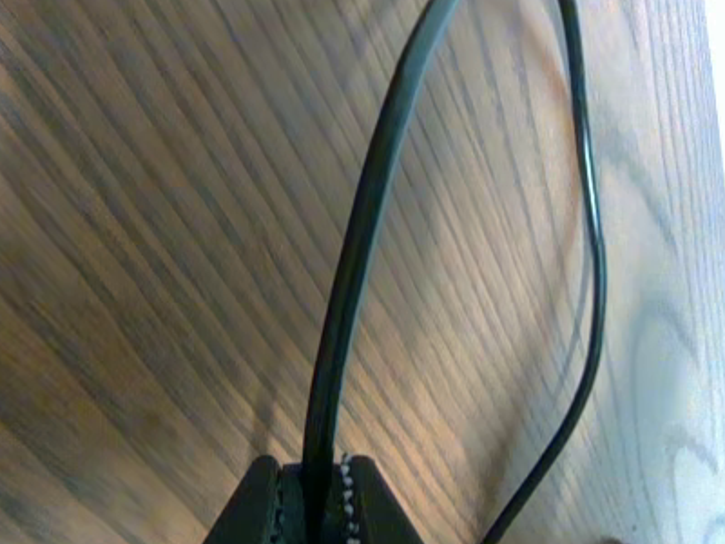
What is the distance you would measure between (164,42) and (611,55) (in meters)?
0.170

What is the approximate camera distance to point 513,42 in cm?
17.3

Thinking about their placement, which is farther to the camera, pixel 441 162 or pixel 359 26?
pixel 441 162

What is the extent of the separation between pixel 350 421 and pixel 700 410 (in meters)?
0.293

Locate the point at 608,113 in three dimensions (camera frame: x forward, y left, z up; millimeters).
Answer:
(220, -88, 57)

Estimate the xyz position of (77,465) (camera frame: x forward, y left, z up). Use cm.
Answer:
(10.2, 5.2, -3.5)

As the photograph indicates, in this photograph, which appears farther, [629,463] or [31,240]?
[629,463]

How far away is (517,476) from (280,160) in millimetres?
153

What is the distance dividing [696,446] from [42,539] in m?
0.373

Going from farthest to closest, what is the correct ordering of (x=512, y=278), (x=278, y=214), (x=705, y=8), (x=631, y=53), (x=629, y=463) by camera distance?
(x=629, y=463) > (x=705, y=8) > (x=631, y=53) > (x=512, y=278) > (x=278, y=214)

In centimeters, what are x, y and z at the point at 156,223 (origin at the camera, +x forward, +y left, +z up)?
(10.6, 3.8, 0.9)

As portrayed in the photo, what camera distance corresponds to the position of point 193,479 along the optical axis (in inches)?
4.70

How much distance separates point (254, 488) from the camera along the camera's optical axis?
78 mm

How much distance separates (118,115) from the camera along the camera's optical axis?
9.8 cm

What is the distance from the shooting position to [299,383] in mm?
136

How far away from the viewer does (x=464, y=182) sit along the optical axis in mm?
168

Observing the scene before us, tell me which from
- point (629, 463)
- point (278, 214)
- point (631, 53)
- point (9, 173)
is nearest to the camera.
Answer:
point (9, 173)

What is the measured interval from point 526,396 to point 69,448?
15.6 cm

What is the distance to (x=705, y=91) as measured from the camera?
0.281 metres

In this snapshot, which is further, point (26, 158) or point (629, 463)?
point (629, 463)

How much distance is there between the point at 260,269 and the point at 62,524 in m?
0.061

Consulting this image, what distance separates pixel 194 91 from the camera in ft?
0.352

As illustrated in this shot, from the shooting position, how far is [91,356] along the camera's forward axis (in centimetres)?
10.1
